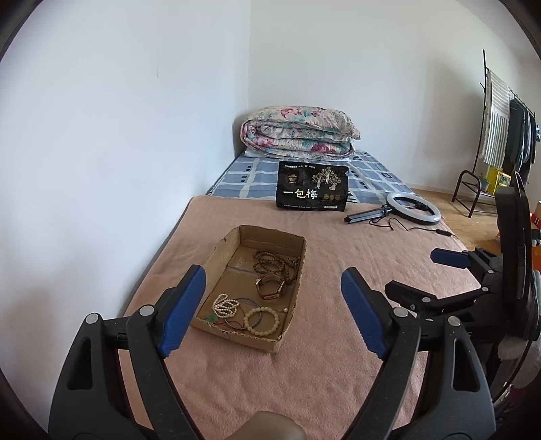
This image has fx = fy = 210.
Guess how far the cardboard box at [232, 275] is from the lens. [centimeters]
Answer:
About 42.7cm from the camera.
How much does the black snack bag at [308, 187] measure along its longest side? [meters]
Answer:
Estimated 0.236m.
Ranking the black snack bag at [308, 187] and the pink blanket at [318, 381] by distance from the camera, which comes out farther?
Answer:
The more distant is the black snack bag.
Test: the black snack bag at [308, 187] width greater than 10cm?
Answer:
yes
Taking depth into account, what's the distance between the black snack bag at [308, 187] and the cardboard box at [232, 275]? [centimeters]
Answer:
About 37.7cm apart.
